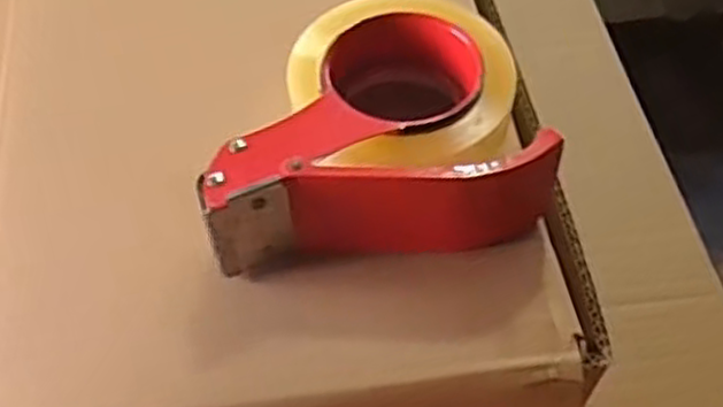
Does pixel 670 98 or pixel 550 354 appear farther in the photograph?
pixel 670 98

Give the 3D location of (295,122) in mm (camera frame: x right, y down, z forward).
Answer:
(-30, -37, 393)

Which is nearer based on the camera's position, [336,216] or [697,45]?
[336,216]

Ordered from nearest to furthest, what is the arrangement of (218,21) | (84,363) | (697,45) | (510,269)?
1. (84,363)
2. (510,269)
3. (218,21)
4. (697,45)

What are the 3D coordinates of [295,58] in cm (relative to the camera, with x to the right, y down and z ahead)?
(-3.2, -7.1, 41.9)

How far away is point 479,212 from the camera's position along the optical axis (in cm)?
40.8

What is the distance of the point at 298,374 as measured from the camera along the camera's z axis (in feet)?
1.27

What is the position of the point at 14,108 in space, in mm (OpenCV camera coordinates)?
(-194, -53, 481)

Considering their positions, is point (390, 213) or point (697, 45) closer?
point (390, 213)

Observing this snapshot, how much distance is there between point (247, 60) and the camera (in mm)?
508

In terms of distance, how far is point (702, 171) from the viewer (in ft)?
4.46

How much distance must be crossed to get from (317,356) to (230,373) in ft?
0.13

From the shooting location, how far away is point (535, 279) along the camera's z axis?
0.41 meters

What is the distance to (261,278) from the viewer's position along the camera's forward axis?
1.337 ft

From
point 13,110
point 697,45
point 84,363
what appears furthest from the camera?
point 697,45

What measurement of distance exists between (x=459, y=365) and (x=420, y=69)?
0.16m

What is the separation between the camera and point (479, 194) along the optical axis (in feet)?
1.32

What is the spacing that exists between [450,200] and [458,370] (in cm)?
8.0

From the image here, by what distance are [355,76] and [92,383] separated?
0.669ft

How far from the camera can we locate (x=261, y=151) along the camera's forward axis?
38.3cm

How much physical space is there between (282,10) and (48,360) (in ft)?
0.87

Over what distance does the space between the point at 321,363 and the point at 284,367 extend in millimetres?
17

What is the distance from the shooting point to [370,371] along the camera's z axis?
392 millimetres
